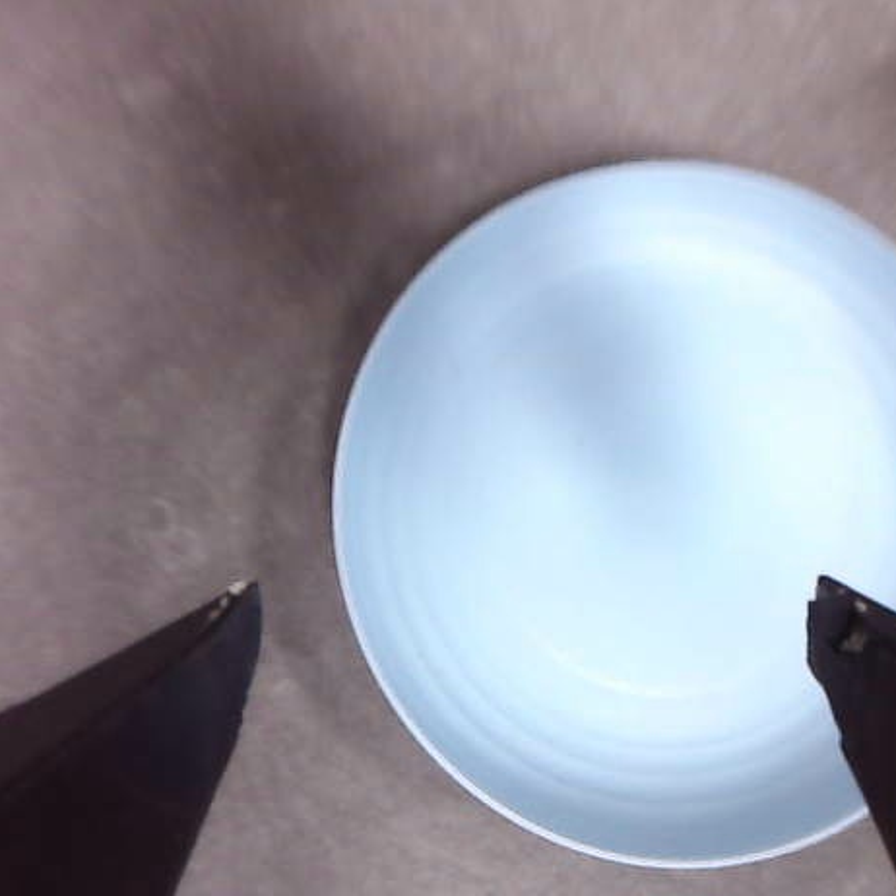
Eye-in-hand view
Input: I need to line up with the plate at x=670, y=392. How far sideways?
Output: 4.3 cm right
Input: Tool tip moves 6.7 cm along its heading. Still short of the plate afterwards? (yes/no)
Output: yes
